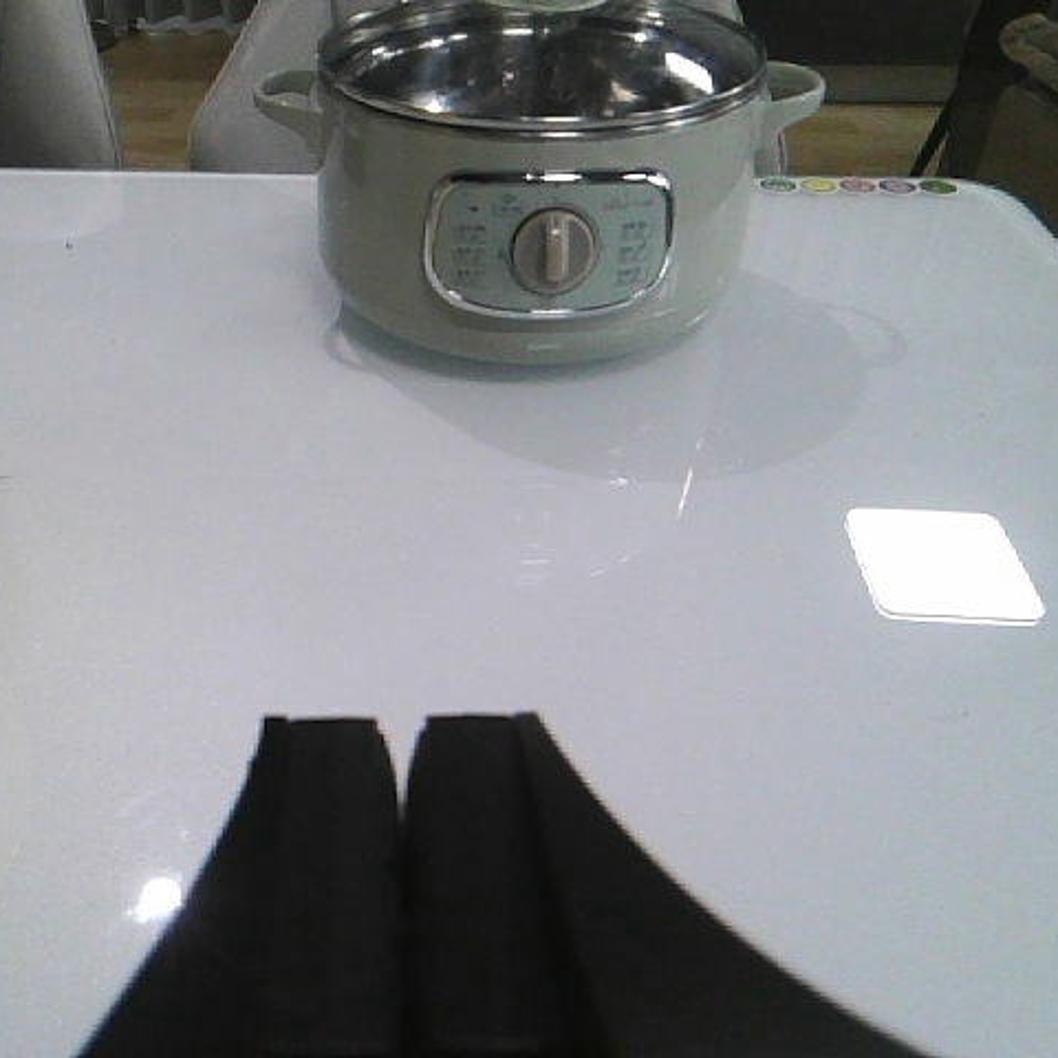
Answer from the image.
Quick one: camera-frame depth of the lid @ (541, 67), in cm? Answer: About 65.9 centimetres.
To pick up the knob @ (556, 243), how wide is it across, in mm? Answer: About 40 millimetres.
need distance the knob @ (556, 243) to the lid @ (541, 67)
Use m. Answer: About 0.198 metres.
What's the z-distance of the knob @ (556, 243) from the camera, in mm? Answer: About 519 millimetres.
